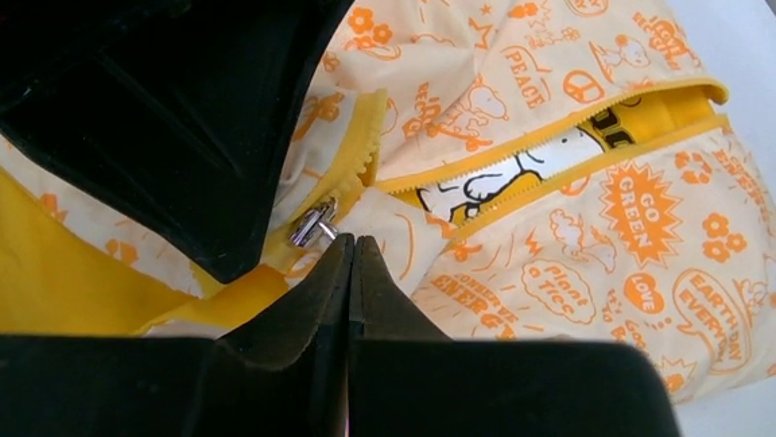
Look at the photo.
can u tell if the yellow zipper strip seen at (608, 159) is left or right of gripper
Right

Approach-axis distance from fingertips to the yellow zipper strip seen at (608, 159), please.
Approximately 6.7 inches

